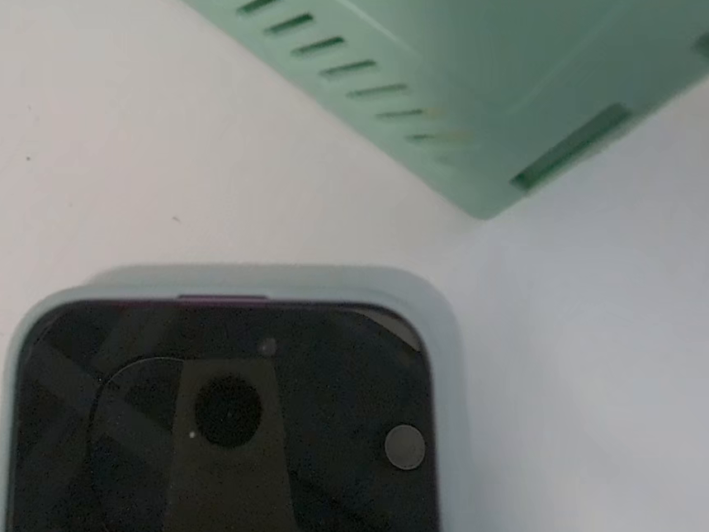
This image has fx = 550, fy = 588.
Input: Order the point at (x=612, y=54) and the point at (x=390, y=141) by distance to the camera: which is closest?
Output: The point at (x=612, y=54)
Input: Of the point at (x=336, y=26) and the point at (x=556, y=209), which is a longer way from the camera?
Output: The point at (x=556, y=209)
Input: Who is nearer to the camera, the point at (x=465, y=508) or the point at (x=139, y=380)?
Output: The point at (x=139, y=380)
